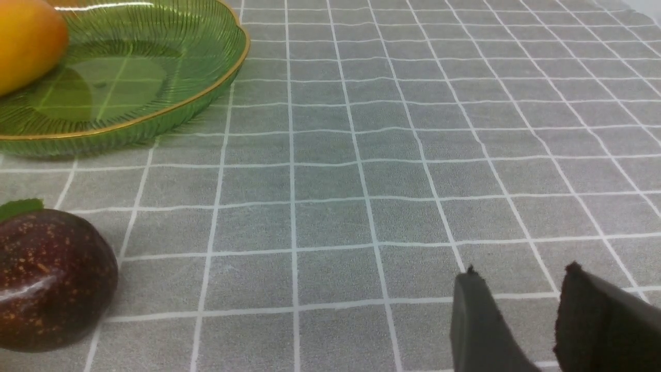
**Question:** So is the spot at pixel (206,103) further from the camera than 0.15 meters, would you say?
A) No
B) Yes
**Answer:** B

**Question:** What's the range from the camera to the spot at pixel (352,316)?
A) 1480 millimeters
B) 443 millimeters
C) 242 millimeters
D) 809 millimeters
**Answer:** C

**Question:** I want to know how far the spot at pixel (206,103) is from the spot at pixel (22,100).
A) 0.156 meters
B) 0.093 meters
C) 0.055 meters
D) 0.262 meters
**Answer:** A

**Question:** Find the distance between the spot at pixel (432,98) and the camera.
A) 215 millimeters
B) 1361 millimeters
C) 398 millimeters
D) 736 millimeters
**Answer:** C

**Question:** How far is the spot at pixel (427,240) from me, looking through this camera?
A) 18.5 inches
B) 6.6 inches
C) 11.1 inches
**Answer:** C

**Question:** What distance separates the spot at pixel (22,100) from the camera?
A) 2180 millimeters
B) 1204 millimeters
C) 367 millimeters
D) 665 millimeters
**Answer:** C

